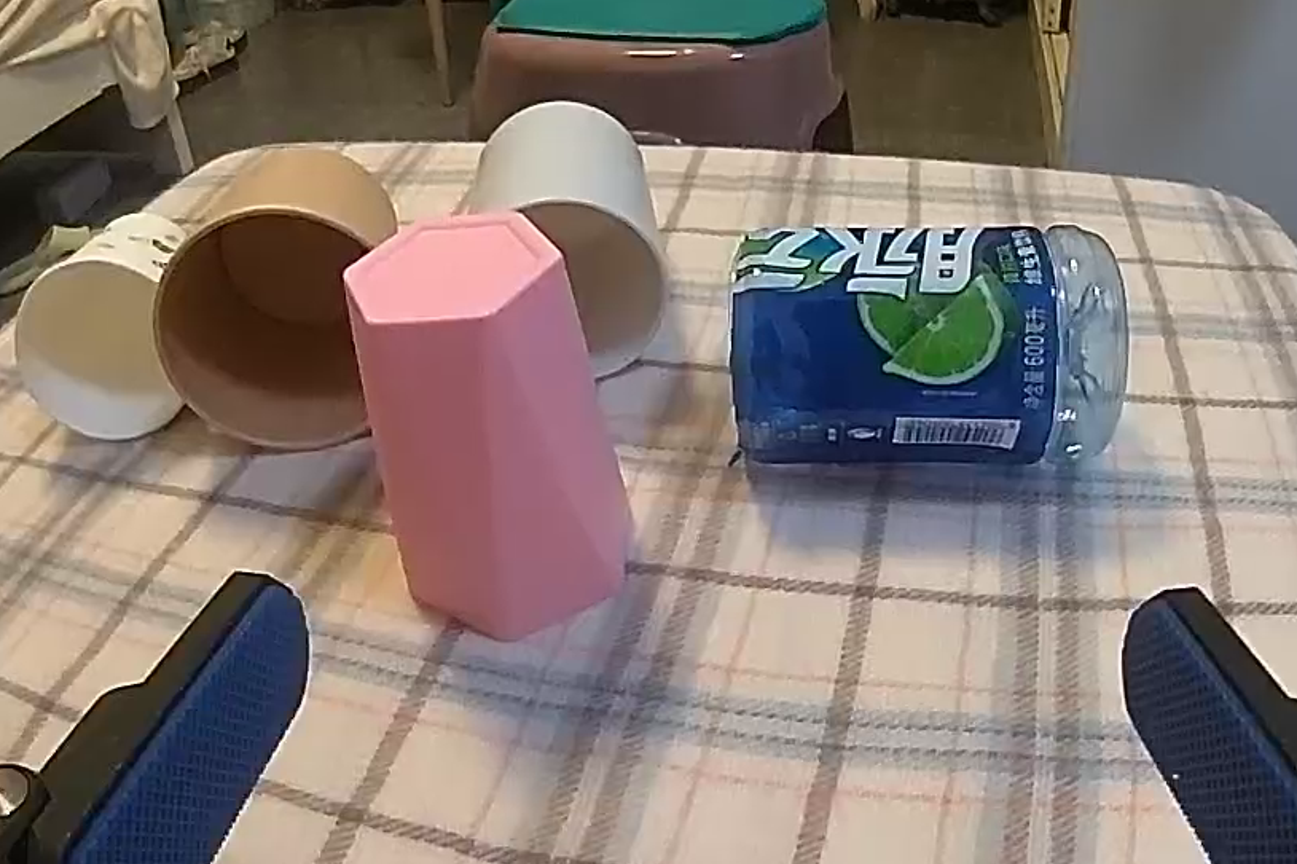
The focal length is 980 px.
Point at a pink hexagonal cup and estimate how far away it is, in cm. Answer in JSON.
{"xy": [502, 480], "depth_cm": 22.0}
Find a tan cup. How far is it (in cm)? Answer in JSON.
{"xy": [255, 343], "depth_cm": 33.6}
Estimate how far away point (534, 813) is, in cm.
19.9
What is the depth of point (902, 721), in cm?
21.6
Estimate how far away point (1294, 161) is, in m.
1.176
